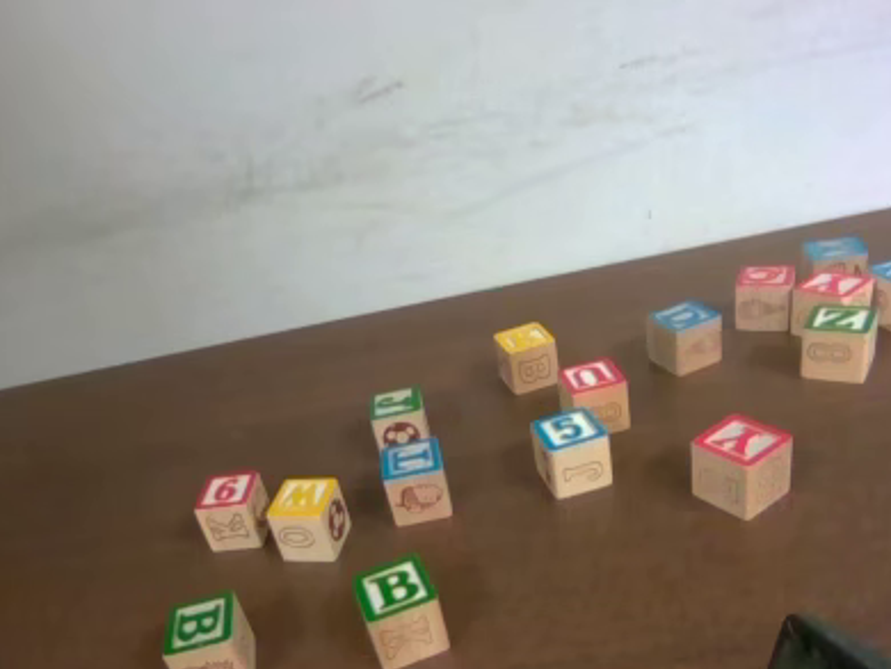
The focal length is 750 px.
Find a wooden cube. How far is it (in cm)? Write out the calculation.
Position in the image: (739, 448)
Edges: (693, 440), (787, 487)
Size in the image = √((787 - 693)² + (487 - 440)²) = 105 px
Actual size ≈ 4.7 cm
Distance = focal length · actual size / size in the image = 750 · 4.7 / 105 = 33.6 cm
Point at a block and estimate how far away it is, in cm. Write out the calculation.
Position in the image: (398, 606)
Edges: (384, 564), (420, 658)
Size in the image = √((420 - 384)² + (658 - 564)²) = 101 px
Actual size ≈ 4.1 cm
Distance = focal length · actual size / size in the image = 750 · 4.1 / 101 = 30.4 cm
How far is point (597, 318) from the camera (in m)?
0.525
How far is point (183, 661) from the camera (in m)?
0.304
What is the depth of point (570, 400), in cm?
40.3
